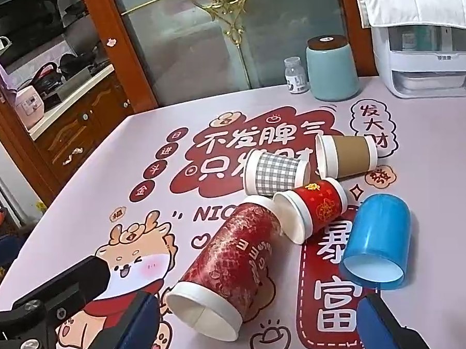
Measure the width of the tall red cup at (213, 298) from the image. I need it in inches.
around 2.8 inches
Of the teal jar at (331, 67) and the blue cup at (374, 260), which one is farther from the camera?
the teal jar
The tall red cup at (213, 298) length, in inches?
around 6.7 inches
